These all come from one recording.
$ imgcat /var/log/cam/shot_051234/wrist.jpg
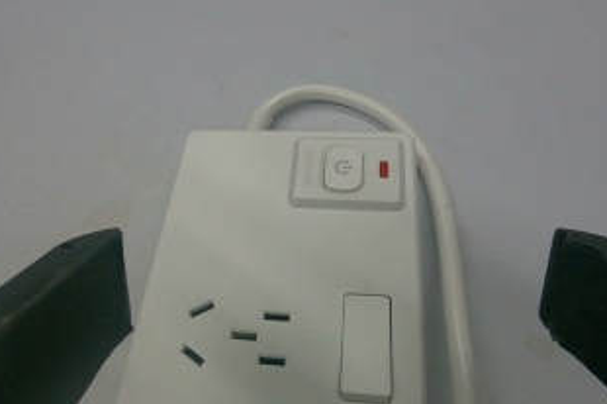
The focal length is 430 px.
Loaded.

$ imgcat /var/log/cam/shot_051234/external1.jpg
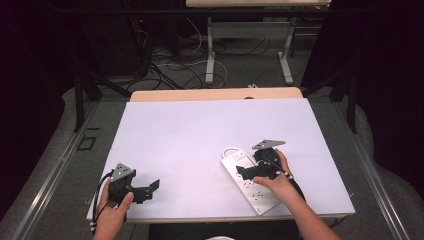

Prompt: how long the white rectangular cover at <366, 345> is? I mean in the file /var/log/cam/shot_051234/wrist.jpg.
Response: 0.028 m

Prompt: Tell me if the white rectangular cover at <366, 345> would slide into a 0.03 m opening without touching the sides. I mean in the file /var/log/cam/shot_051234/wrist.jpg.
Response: yes

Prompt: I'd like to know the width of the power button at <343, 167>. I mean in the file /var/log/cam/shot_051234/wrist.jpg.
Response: 0.013 m

